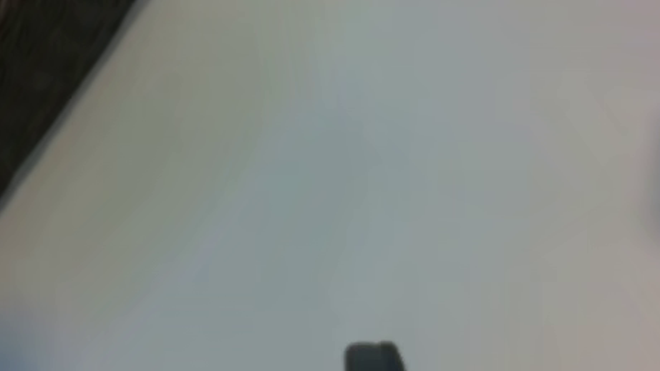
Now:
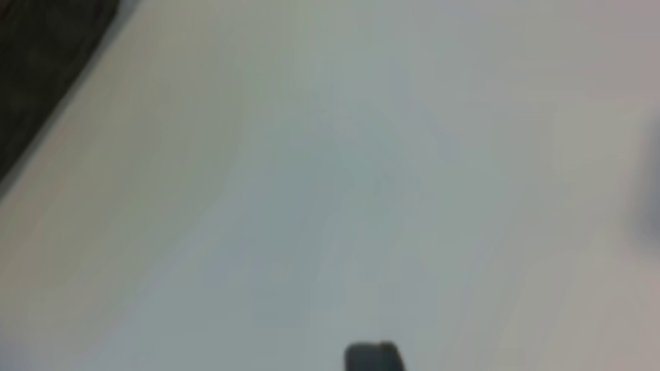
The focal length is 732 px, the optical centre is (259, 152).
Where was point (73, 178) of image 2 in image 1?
[94, 160]
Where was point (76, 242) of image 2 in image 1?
[97, 223]
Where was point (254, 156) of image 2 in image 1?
[273, 140]
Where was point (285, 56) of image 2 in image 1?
[306, 39]
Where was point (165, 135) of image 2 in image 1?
[185, 118]
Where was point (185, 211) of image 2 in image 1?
[204, 193]
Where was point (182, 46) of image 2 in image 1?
[202, 29]
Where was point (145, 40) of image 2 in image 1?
[165, 23]
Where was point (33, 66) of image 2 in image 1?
[55, 48]
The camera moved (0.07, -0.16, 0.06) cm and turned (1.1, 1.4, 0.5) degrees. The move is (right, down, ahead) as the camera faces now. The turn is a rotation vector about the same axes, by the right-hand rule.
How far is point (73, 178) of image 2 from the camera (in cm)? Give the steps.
In image 1: (94, 160)
Lens distortion: small
With the camera's turn undone = (94, 160) rotated by (-1.1, -1.4, -0.5) degrees = (75, 176)
Parallax in x = 75 - 73 = 2 px, too small to triangulate
Depth ≈ 42.0 cm
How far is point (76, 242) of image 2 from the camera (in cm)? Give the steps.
In image 1: (97, 223)
Lens distortion: small
With the camera's turn undone = (97, 223) rotated by (-1.1, -1.4, -0.5) degrees = (78, 239)
Parallax in y = 239 - 242 = -3 px, too small to triangulate
Depth ≈ 40.3 cm
